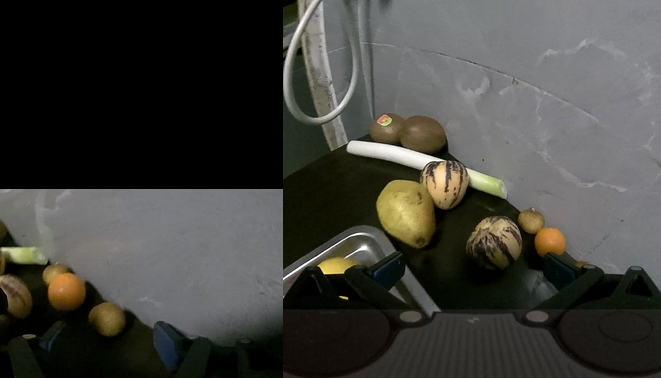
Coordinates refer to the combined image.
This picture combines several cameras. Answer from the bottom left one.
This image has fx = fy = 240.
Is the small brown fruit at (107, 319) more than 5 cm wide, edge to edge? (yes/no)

no

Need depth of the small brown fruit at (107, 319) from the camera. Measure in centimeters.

around 17.0 cm

